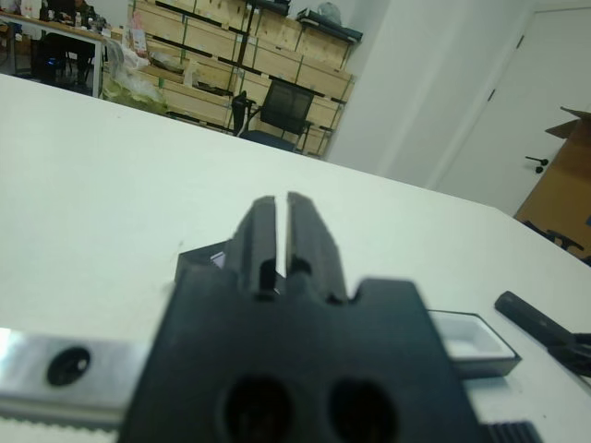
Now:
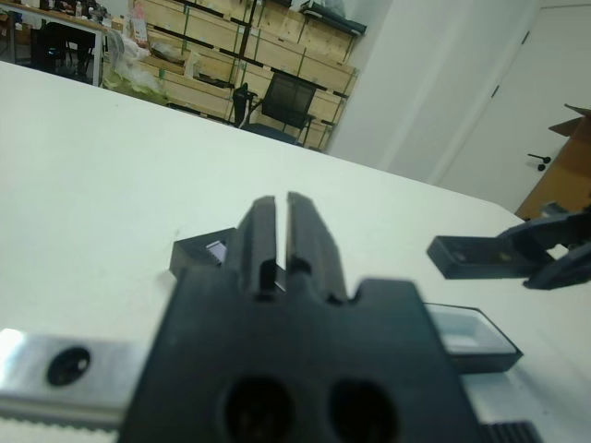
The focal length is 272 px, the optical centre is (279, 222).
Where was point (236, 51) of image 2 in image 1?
[235, 59]
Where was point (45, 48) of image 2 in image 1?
[45, 58]
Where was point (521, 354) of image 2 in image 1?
[519, 359]
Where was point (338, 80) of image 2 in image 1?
[335, 87]
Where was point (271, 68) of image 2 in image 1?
[270, 76]
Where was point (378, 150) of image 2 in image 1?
[376, 155]
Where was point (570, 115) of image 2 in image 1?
[566, 118]
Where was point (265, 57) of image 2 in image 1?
[263, 65]
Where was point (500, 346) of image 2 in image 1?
[499, 351]
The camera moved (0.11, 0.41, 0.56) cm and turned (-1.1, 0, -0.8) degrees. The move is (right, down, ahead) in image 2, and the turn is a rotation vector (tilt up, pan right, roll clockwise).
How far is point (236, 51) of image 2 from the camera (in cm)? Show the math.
Match in image 1: (235, 59)
Lens distortion: small
Without the rotation = (235, 59) rotated by (1.1, 0, 0.8) degrees = (237, 51)
Disparity in x = 237 - 236 = 1 px, too small to triangulate
Depth ≈ 261.2 cm
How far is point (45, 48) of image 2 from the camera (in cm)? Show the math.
Match in image 1: (45, 58)
Lens distortion: too large to triangulate
Depth ≈ 296.4 cm
